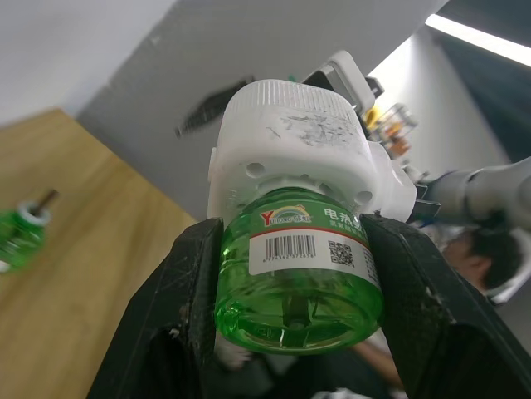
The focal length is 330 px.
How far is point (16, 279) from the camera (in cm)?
27.2
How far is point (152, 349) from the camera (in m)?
0.056
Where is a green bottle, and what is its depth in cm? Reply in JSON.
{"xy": [299, 293], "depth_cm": 6.6}
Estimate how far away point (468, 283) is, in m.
0.064
